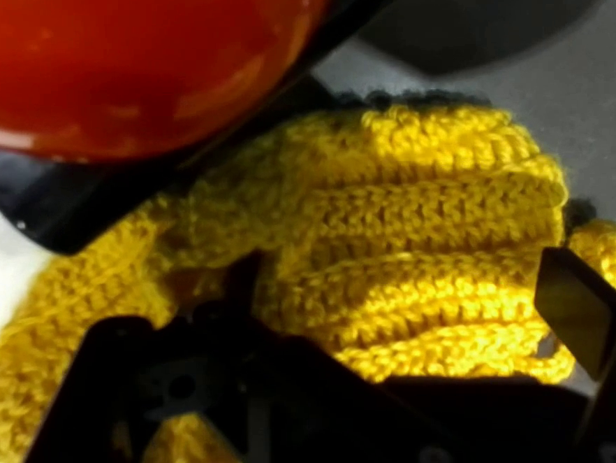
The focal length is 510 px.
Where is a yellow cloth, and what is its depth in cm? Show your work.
Pixel: (420, 218)
Endpoints: (16, 308), (564, 228)
Span in pixels = sqrt((564 - 16)^2 + (308 - 228)^2) = 554 px
Real span: about 18.7 cm
Distance from the camera = focal length * real span / span in pixels = 510 * 18.7 / 554 = 17.2 cm
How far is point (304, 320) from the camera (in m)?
0.158
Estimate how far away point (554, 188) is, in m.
0.171
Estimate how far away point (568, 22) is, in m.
0.172
